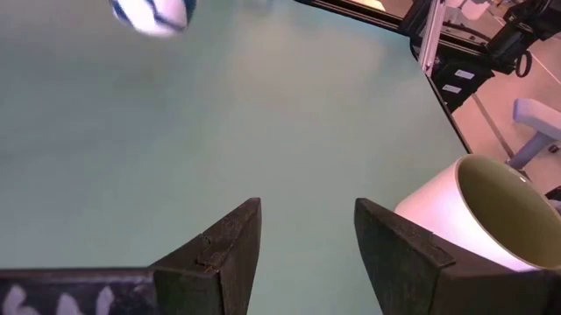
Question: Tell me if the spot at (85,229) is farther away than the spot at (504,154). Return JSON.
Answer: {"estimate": false}

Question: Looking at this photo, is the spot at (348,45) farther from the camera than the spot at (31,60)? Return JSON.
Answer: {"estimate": true}

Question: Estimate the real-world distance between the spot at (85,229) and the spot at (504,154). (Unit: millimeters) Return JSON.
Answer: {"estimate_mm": 2600}

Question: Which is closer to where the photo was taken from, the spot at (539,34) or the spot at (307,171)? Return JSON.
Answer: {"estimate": "spot at (307,171)"}

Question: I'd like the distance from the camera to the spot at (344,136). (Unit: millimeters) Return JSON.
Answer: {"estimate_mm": 338}

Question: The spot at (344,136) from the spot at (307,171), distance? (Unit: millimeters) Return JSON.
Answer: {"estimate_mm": 80}

